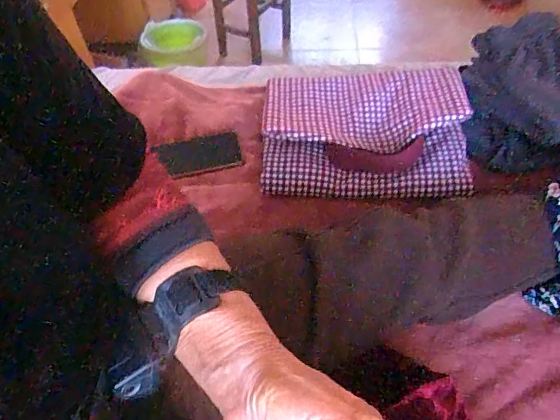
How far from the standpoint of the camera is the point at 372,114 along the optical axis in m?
0.708

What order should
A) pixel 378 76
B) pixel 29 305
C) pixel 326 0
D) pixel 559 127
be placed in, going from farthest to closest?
1. pixel 326 0
2. pixel 378 76
3. pixel 559 127
4. pixel 29 305

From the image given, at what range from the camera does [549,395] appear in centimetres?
48.5

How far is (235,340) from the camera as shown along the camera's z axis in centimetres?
27.3

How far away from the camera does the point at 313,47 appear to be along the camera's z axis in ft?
7.356

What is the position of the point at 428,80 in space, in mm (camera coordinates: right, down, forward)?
(240, -208, 701)

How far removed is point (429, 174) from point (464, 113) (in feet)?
0.327

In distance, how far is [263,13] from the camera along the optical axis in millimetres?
2073

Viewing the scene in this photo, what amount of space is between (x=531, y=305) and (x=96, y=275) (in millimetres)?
501

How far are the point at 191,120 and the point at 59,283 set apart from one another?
56.8 centimetres

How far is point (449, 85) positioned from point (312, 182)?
26.0 cm

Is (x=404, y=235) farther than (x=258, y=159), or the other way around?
(x=258, y=159)

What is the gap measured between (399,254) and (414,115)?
0.758ft

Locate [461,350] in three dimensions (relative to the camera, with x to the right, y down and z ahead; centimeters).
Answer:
(21.5, 16.6, 51.3)

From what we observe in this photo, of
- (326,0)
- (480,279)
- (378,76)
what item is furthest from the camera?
(326,0)

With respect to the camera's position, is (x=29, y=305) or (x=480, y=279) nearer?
(x=29, y=305)

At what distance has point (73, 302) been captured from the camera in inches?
11.18

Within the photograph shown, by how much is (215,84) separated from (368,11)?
1.624 m

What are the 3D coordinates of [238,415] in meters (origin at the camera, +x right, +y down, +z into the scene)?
(-0.024, 0.121, 0.256)

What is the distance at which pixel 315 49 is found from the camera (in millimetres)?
2229

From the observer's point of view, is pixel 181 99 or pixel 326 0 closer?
pixel 181 99

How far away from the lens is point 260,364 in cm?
25.7

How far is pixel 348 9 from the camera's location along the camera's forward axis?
2.320 metres
